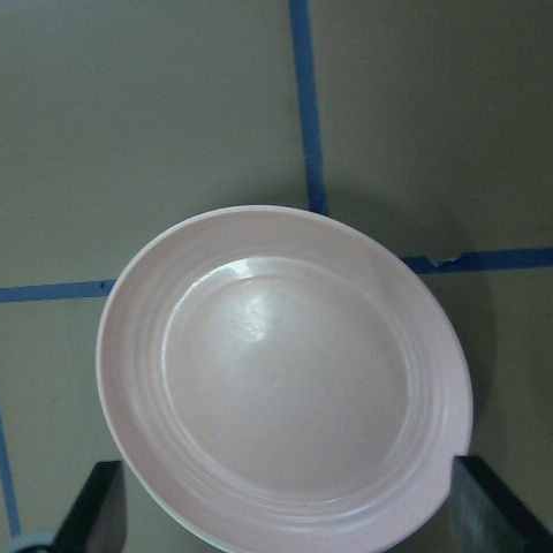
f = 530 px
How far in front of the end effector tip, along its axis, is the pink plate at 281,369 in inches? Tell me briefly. About 5.9 inches, forward only.
